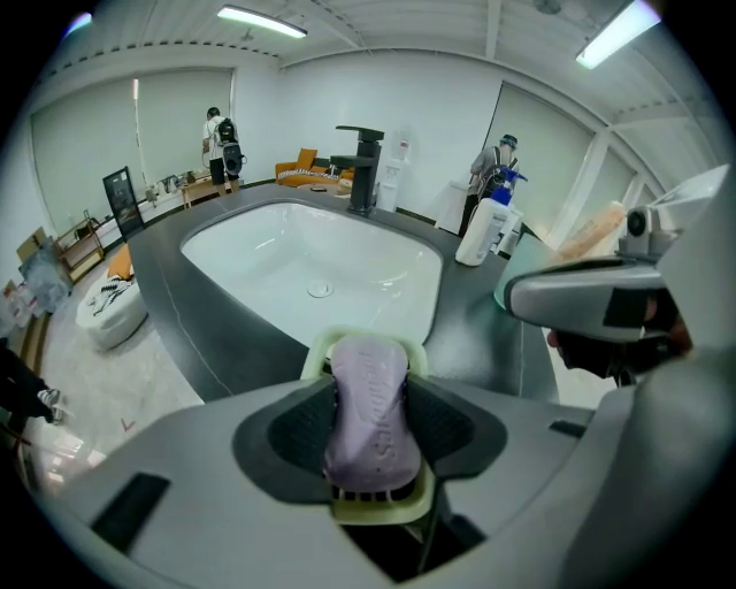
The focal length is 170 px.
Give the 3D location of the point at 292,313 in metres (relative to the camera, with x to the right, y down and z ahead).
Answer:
(-0.146, 0.038, 0.318)

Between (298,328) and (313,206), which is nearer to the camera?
(298,328)

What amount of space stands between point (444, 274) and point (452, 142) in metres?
2.744

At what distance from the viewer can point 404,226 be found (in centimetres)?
35.8

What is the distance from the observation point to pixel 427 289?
9.95 inches

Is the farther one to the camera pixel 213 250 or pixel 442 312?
pixel 213 250

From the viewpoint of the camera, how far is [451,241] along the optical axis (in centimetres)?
33.8

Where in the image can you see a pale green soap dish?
(423, 495)

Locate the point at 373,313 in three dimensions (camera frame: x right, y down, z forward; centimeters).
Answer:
(0.9, 3.9, 33.8)

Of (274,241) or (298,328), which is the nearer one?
(298,328)

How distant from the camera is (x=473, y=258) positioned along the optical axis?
0.258 m

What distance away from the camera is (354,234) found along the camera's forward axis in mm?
364

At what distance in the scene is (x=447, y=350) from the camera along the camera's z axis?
144 mm

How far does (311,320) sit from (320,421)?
260 mm

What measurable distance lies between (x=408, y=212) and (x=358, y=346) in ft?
9.689

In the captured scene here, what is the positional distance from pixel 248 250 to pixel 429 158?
2739 mm

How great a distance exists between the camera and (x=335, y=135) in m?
2.270

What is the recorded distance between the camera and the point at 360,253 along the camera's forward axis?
370mm
